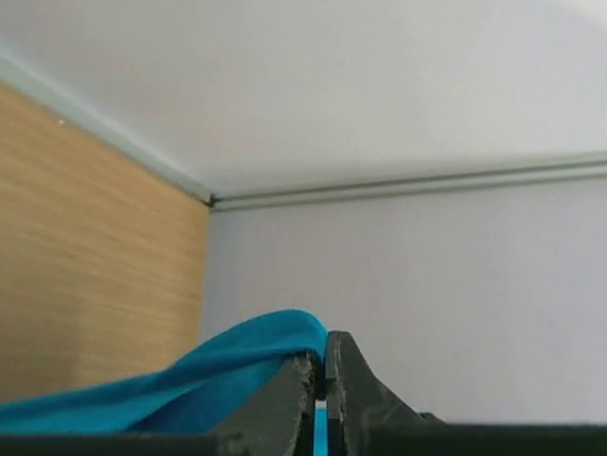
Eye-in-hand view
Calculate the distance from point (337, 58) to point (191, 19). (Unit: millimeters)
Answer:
Roughly 155 millimeters.
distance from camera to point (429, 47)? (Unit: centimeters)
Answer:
Around 59.1 centimeters.
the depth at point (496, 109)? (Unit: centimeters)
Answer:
69.7 centimeters or so.
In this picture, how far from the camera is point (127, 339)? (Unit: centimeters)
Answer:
Its depth is about 79.0 centimeters.
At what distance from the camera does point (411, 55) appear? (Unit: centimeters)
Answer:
Roughly 61.0 centimeters.
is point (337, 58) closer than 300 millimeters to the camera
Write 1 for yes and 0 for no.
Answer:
0
